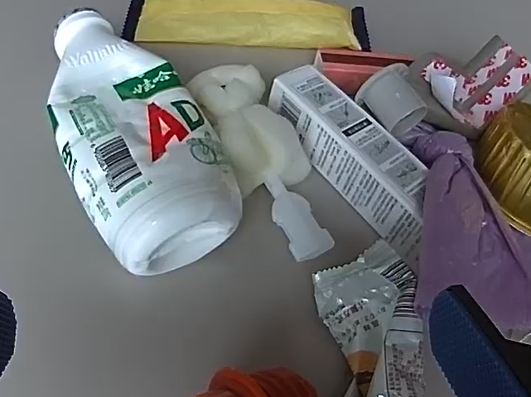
Operator: Is the white plastic bottle skinnier than 8.2 cm? (yes/no)
Robot: yes
Operator: Horizontal direction for moving the tied purple bag at 519,276 to the white plastic bottle? (left/right)
Robot: left
Operator: To end up at the white carton at 377,175, should the white plastic bottle be nudged left or right?
Robot: right
Operator: in the photo, does the white carton at 377,175 have to go down or up to get to the tied purple bag at 519,276?
Robot: down
